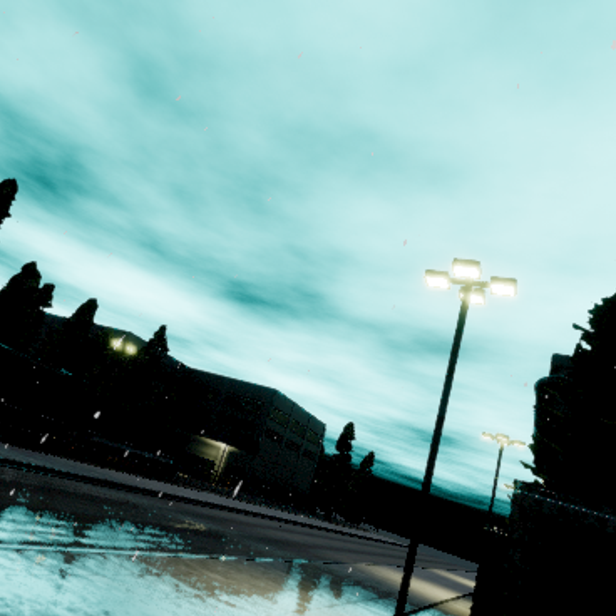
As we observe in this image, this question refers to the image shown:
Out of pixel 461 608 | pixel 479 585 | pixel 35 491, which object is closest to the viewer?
pixel 479 585

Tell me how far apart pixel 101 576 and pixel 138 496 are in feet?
66.0

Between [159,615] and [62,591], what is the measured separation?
5.99 ft

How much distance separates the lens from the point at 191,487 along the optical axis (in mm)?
47865

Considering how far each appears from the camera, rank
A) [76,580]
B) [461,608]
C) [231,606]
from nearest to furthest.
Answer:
[76,580]
[231,606]
[461,608]

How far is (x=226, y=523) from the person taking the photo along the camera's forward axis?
32.2 meters

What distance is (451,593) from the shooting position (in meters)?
35.9

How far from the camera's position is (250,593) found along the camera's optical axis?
1431cm

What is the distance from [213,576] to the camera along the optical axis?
14670mm

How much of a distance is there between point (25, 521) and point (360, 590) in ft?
46.2

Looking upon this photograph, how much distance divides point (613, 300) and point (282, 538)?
23820 millimetres

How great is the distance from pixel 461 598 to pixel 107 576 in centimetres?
3279

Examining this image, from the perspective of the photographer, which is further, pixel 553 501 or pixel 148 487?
pixel 148 487

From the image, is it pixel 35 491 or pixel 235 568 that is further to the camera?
pixel 35 491

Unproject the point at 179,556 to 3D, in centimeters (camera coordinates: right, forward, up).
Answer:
(-385, 1565, -731)

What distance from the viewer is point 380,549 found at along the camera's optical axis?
61.6 metres

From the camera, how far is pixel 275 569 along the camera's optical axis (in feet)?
64.5

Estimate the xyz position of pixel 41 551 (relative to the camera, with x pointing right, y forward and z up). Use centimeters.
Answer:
(-563, 1085, -511)

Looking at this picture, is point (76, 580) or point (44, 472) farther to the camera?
point (44, 472)

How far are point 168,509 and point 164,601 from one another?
1892 centimetres

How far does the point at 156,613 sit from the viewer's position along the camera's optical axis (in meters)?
9.75

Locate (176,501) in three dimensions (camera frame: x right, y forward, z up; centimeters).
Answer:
(-868, 3425, -1251)

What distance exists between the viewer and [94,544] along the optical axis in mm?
14414
